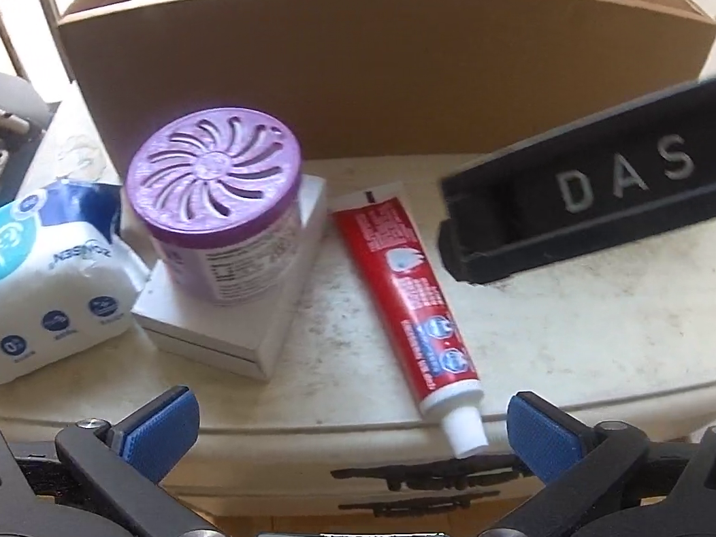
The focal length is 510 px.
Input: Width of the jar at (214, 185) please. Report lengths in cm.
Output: The jar at (214, 185): about 5.8 cm.
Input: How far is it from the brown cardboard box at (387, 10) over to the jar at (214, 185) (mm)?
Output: Estimated: 118 mm.
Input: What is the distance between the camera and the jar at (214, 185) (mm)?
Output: Depth: 171 mm.
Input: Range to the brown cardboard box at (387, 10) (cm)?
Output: Roughly 21.1 cm.
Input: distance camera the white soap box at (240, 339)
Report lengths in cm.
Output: Estimated at 19.3 cm.
